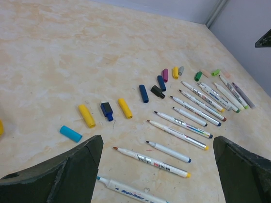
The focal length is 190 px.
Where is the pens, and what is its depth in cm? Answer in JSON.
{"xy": [179, 134], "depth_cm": 36.2}
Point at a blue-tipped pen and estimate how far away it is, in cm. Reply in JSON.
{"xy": [133, 192], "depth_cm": 25.9}
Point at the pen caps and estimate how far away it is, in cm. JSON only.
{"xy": [125, 108], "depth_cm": 34.3}
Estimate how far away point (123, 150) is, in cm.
29.4
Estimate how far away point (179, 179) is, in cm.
31.4
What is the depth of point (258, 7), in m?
0.71
